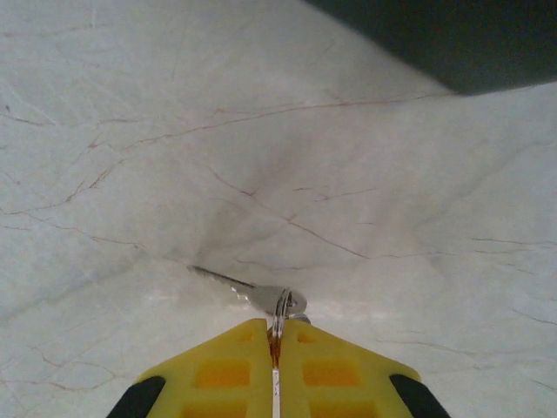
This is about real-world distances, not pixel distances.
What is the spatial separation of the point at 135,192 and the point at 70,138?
0.024 m

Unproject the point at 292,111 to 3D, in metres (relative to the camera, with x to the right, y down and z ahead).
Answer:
(0.006, -0.030, 0.103)

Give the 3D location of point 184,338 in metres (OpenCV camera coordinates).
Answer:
(-0.031, 0.044, 0.117)

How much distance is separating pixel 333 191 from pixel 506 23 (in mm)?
71

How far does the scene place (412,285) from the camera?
0.118 metres

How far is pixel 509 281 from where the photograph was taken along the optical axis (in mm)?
121

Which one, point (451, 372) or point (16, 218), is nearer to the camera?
point (16, 218)

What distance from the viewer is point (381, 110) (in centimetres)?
10.5

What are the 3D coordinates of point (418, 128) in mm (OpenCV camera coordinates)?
(45, -26, 107)

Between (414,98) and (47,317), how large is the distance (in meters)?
0.138

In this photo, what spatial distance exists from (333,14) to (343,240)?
0.225 feet

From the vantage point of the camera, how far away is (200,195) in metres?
0.107

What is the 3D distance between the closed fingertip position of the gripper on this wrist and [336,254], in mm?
36

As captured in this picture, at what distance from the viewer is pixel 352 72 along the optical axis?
4.01 inches

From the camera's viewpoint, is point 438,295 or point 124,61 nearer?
point 124,61

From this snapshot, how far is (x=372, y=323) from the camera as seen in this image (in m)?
0.121

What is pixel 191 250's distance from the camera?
0.111 metres

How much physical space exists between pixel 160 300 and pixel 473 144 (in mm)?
114

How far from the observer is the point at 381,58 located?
10.1 cm

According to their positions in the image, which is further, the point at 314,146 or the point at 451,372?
the point at 451,372

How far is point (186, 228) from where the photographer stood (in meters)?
0.109

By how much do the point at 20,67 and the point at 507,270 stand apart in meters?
0.168

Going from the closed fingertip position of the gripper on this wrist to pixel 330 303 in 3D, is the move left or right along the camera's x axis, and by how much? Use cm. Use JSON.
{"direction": "right", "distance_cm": 1.9}

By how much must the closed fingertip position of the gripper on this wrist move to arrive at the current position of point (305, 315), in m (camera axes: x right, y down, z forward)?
(0.010, 0.001, 0.025)

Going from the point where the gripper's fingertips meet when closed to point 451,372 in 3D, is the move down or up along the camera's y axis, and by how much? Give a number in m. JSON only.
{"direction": "down", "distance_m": 0.026}
